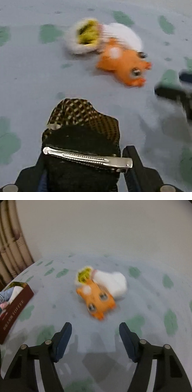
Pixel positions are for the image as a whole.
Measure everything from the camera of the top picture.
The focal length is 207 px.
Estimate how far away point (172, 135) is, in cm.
27.5
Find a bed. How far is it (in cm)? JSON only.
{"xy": [11, 51], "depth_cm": 32.3}
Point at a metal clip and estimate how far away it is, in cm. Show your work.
Pixel: (89, 158)
Edges: (43, 153), (132, 166)
Span in the image = √((132 − 43)² + (166 − 153)²) = 90 px
True span ≈ 4.6 cm
Depth = focal length × true span ÷ span in the image = 207 × 4.6 ÷ 90 = 10.6 cm
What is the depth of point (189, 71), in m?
0.392
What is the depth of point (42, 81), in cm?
29.5
